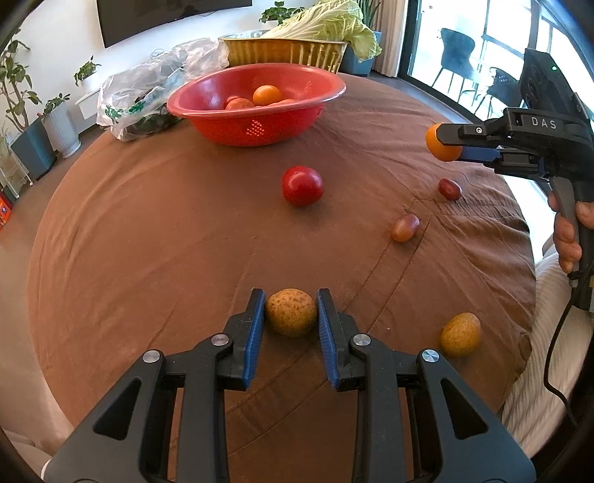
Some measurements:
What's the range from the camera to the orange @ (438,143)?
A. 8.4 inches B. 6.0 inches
B.
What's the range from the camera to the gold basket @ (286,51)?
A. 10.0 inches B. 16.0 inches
A.
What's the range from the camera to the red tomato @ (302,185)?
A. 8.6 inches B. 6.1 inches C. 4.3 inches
B.
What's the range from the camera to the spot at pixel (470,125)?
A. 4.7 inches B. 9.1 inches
A.
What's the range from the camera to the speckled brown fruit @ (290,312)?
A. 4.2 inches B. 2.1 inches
A.
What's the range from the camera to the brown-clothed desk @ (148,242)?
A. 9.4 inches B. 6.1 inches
B.
